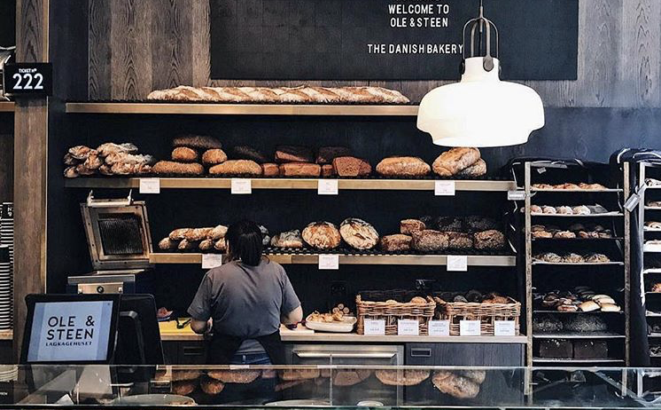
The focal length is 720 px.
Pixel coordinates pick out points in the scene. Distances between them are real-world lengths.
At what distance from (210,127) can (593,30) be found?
2.43 metres

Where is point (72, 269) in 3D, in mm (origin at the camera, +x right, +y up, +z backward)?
(-1483, -369, -4145)

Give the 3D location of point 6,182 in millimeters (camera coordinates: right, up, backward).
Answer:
(-1933, 135, -4309)

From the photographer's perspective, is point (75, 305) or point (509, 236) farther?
point (509, 236)

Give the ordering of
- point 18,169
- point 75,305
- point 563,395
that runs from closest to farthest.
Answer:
1. point 563,395
2. point 75,305
3. point 18,169

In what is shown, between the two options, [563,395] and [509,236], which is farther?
[509,236]

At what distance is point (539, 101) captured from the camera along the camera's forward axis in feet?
6.13

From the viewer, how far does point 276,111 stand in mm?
3994

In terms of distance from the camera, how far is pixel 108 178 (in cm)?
399

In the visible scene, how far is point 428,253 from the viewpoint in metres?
3.98

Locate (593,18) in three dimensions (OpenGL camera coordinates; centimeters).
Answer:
(161, 115, -443)

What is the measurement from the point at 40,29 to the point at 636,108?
3.48 metres

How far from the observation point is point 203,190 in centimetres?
441

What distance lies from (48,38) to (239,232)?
1.56 meters

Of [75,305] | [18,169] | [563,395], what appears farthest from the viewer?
[18,169]

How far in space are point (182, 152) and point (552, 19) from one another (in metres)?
2.36

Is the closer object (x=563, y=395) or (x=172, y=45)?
(x=563, y=395)

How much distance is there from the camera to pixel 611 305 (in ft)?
12.9

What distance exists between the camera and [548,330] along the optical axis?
156 inches

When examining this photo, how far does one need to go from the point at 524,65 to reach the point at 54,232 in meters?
2.91

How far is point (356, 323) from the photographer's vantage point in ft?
13.0

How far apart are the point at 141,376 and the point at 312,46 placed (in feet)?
9.43

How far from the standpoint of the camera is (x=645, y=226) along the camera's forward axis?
13.0 ft
